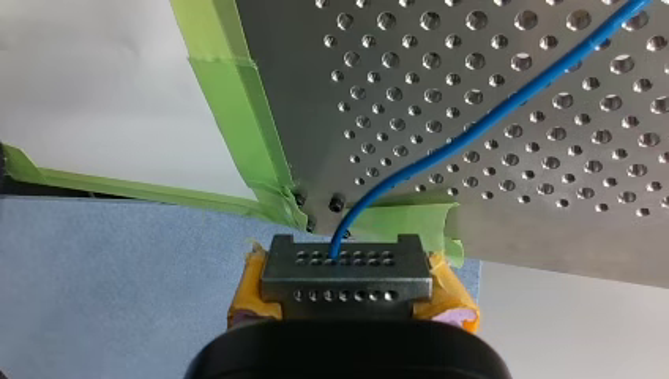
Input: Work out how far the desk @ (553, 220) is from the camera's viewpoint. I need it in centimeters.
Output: 28.6
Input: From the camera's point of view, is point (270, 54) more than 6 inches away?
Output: yes
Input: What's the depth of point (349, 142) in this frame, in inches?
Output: 11.4
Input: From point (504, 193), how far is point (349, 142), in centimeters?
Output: 9.7
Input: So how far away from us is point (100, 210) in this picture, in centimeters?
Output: 45.5
